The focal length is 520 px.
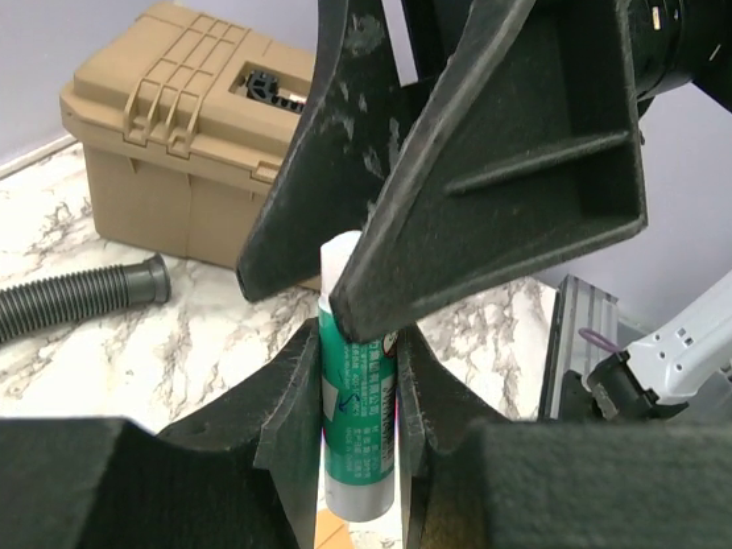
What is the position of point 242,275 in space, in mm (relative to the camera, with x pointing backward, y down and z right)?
(-147, 0, -35)

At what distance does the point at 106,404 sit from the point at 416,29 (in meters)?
0.450

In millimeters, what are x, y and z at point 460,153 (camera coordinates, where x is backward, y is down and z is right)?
(-109, -26, 20)

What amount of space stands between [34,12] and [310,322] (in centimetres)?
66.6

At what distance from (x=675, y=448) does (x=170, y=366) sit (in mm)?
551

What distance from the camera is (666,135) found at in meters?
0.661

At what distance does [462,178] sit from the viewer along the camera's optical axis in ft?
0.362

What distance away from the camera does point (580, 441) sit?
32 mm

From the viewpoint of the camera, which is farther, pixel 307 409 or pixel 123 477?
pixel 307 409

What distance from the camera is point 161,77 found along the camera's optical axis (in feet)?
1.594

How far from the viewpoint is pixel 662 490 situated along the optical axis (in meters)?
0.030

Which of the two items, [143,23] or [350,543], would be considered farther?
[143,23]

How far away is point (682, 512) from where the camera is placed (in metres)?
0.029

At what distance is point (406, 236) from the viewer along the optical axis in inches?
4.11

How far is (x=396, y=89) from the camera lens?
173mm

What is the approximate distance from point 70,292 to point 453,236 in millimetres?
500

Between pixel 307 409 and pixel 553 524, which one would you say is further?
pixel 307 409

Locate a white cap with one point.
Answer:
(338, 259)
